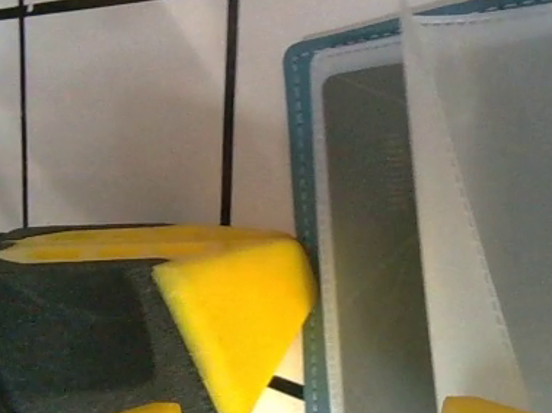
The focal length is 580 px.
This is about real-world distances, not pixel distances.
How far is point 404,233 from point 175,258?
46 mm

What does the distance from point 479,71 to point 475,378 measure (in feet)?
0.189

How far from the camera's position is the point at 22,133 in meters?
0.212

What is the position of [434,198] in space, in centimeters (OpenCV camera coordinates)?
(3.1, -0.2, 11.2)

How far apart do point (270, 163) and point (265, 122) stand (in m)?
0.010

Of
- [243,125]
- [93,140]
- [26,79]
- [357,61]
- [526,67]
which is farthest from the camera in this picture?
[26,79]

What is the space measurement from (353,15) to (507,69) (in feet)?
0.124

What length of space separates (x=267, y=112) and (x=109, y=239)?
0.048 metres

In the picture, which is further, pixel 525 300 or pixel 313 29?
pixel 313 29

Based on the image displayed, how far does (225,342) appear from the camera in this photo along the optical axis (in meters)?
0.106

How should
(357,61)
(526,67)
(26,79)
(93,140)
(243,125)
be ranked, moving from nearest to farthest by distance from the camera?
1. (526,67)
2. (357,61)
3. (243,125)
4. (93,140)
5. (26,79)

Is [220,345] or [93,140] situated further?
[93,140]

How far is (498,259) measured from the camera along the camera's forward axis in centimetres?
10.5

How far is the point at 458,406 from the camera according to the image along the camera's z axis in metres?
0.083

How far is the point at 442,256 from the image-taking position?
0.112m

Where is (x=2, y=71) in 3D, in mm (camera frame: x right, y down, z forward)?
(-101, -50, 216)

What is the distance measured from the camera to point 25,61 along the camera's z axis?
0.206 m

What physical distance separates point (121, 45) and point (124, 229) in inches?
2.41

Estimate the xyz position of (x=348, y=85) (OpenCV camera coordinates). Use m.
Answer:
(0.016, -0.026, 0.124)

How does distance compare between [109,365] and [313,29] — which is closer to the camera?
[109,365]

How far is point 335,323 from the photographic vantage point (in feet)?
0.430

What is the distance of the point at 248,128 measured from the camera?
0.145m

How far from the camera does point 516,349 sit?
104mm
